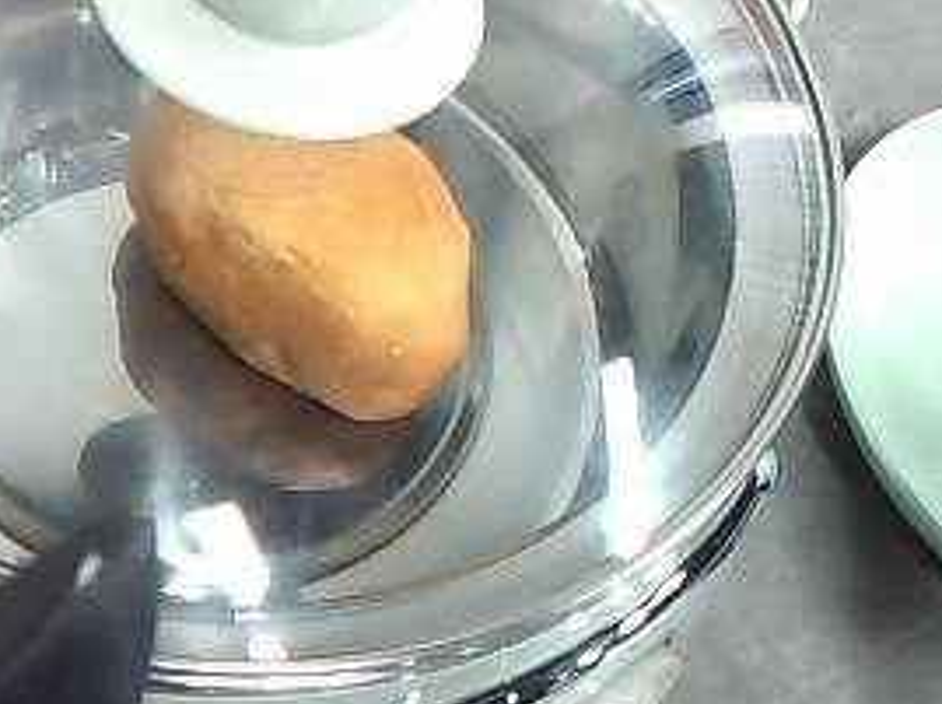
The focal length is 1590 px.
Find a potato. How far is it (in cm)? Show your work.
Pixel: (316, 257)
Edge pixels: (144, 238), (468, 291)
Span in pixels = sqrt((468 - 144)^2 + (291 - 238)^2) = 328 px
True span: about 7.5 cm
Distance = focal length * true span / span in pixels = 1590 * 7.5 / 328 = 36.4 cm
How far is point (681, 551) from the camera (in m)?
0.286
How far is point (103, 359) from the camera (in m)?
0.381
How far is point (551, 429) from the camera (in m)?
0.398
